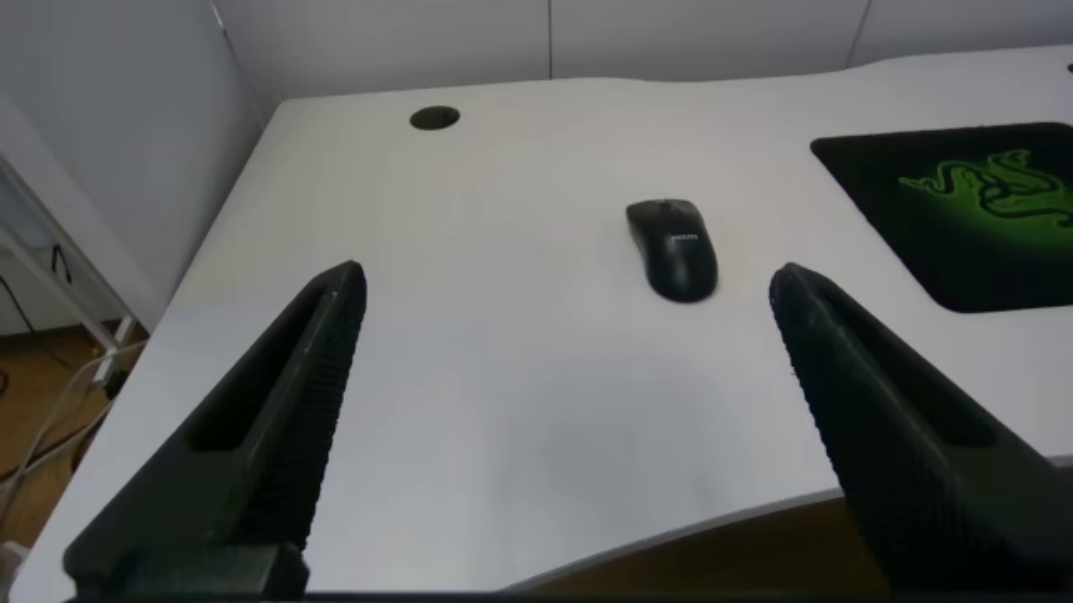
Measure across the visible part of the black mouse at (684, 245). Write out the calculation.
Physical size ≈ 5.0 cm
Edges: (644, 259), (707, 238)
Apparent size = sqrt((707 - 644)^2 + (259 - 238)^2) = 66 px
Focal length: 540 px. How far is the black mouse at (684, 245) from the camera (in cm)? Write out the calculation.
Distance from the camera = focal length * physical size / apparent size = 540 * 5.0 / 66 = 40.9 cm
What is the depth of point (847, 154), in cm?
54.5
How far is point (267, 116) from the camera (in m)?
0.729
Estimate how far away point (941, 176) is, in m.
0.512
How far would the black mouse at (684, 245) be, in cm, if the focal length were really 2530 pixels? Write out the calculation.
Distance from the camera = focal length * physical size / apparent size = 2530 * 5.0 / 66 = 191.7 cm
